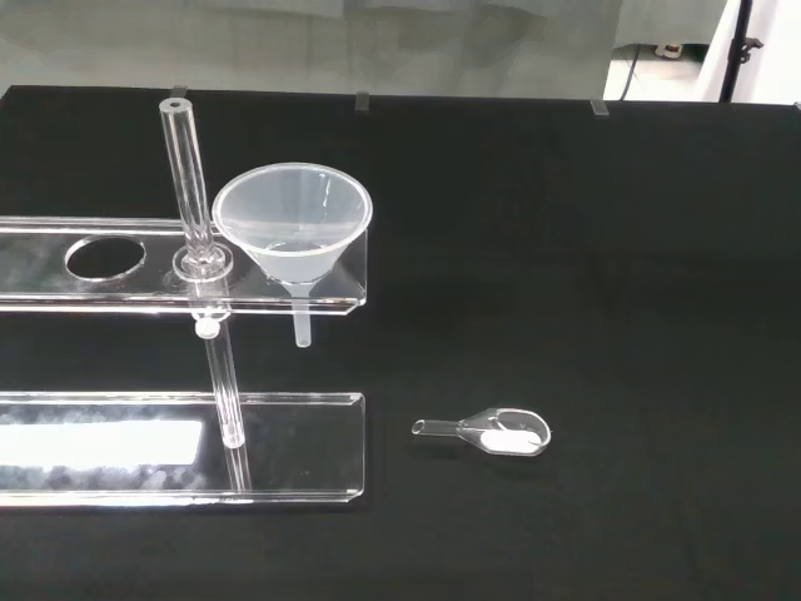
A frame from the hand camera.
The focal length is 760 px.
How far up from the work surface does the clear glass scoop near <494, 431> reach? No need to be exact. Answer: 2 cm
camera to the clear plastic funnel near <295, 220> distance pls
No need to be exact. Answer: 47 cm
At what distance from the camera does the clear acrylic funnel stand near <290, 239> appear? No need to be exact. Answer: 46 cm
